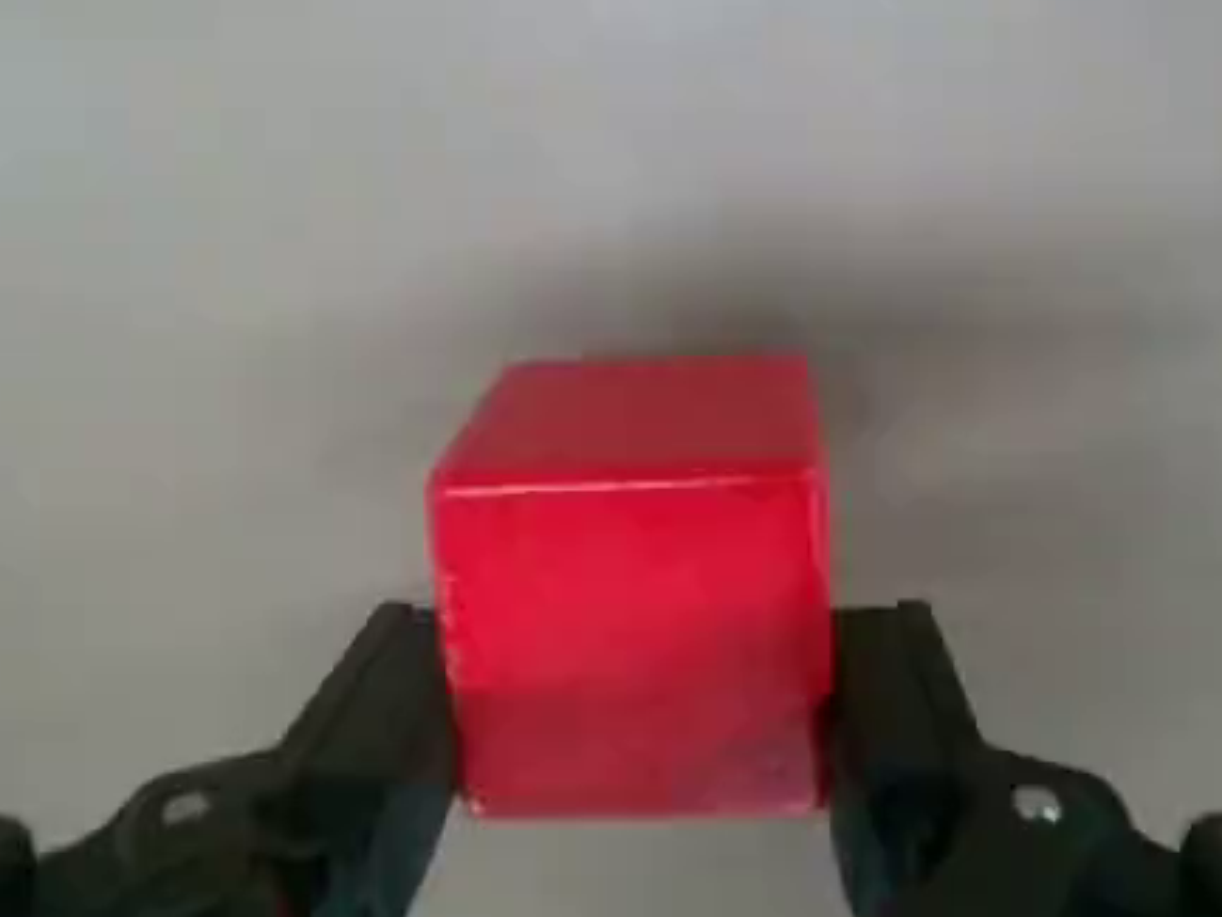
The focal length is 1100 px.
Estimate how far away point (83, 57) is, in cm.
19.4
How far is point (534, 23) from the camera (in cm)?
18.9
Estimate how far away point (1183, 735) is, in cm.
20.8
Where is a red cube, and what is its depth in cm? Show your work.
Pixel: (625, 506)
Edges: (438, 594), (824, 582)
Apparent size = √((824 - 438)² + (594 - 582)²) = 386 px
Physical size ≈ 4.3 cm
Distance = focal length × physical size / apparent size = 1100 × 4.3 / 386 = 12.3 cm
